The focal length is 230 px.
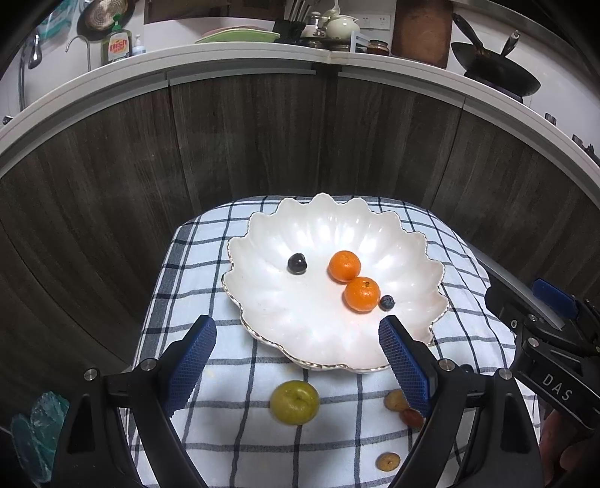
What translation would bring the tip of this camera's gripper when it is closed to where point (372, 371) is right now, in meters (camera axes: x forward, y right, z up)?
(0.043, 0.065, -0.064)

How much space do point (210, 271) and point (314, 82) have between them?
21.96 inches

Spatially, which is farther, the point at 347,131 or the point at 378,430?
the point at 347,131

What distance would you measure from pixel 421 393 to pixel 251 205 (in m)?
0.443

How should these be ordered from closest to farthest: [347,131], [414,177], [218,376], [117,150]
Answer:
[218,376]
[117,150]
[414,177]
[347,131]

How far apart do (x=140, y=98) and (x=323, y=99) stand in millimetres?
499

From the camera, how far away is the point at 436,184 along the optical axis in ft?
1.564

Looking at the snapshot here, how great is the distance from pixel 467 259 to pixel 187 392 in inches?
18.90

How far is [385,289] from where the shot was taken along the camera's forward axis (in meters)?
0.319

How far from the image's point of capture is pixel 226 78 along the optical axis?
344 mm

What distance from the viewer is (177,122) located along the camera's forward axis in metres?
0.334

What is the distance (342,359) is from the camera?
0.763 feet

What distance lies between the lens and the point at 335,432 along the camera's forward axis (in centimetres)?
18.6

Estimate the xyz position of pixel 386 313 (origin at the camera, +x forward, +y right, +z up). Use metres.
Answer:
(0.287, 0.120, -0.078)

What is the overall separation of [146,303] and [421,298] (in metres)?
0.593

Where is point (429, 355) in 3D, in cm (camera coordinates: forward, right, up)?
(7.5, 5.3, -4.0)

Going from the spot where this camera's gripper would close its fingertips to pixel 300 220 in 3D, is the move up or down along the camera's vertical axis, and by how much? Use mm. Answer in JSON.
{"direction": "up", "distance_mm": 91}

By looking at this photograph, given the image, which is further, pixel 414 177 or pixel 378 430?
pixel 414 177

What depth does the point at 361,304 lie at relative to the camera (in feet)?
0.897

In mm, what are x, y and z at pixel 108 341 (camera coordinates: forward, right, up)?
(428, -500, -228)

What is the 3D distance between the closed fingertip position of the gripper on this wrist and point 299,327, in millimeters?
150

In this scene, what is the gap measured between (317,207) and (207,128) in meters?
0.279

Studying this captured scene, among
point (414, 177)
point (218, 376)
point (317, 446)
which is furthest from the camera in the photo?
point (414, 177)

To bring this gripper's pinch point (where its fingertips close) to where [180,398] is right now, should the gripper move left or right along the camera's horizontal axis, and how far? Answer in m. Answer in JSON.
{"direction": "left", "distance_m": 0.043}

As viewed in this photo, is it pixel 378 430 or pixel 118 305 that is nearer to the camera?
pixel 378 430

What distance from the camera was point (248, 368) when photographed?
0.237 m

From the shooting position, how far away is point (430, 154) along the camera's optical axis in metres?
0.447
